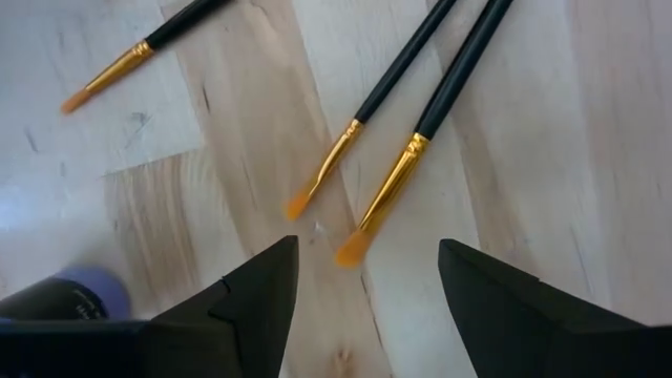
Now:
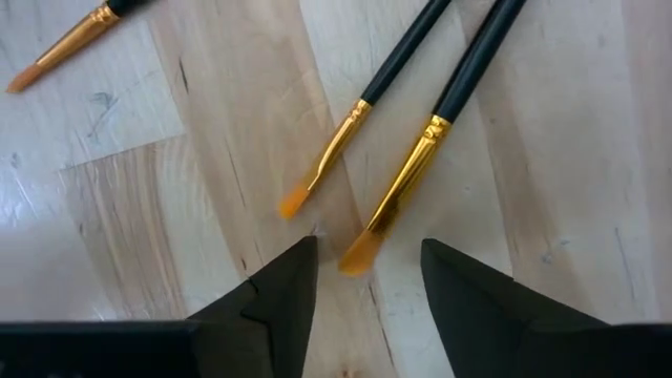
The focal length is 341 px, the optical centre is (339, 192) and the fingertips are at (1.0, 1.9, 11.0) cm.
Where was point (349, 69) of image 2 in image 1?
[344, 93]
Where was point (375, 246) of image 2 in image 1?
[366, 242]
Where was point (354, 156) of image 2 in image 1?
[349, 166]
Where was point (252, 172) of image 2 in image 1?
[261, 180]
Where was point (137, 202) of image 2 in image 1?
[163, 204]
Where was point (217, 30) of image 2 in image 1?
[235, 61]
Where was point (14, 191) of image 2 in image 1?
[61, 194]
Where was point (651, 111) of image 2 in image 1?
[597, 130]
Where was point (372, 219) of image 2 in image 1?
[363, 221]
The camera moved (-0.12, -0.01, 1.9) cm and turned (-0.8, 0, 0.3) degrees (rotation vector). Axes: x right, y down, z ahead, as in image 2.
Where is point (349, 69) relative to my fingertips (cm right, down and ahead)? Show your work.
Same point in image 1: (344, 93)
Lens distortion: small
With the camera's turn undone = (344, 93) rotated by (0.8, 0, -0.3) degrees = (343, 88)
Parallax in y = 88 - 69 = 19 px
Pixels from centre = 88 - 192 = -104 px
Depth = (focal length · move down - pixels from centre · move ahead) / parallax = (341 · (-0.01) - (-104) · 1.9) / 19 = (-3.41 - (-197.6)) / 19 = 194.19 / 19 = 10.2 cm
Right of the camera = (x - centre x) · depth / focal length = (349 - 339) · 10.2 / 341 = 0.3 cm
Down from the camera = (y - centre y) · depth / focal length = (69 - 192) · 10.2 / 341 = -3.7 cm
Offset = (right, down, depth) - fingertips = (0.3, -3.7, 10.2) - (1.0, 1.9, 11.0) = (-0.7, -5.6, -0.8) cm
Between the fingers? no
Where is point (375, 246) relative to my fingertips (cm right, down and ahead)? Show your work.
Same point in image 1: (366, 242)
Lens distortion: small
With the camera's turn undone = (366, 242) rotated by (0.8, 0, -0.3) degrees = (366, 237)
Parallax in x = 366 - 375 = -9 px, too small to triangulate
Estimated depth ≈ 10.8 cm
Right of the camera = (x - centre x) · depth / focal length = (375 - 339) · 10.8 / 341 = 1.1 cm
Down from the camera = (y - centre y) · depth / focal length = (246 - 192) · 10.8 / 341 = 1.7 cm
Offset = (right, down, depth) - fingertips = (1.1, 1.7, 10.8) - (1.0, 1.9, 11.0) = (0.1, -0.2, -0.2) cm
Between the fingers? yes
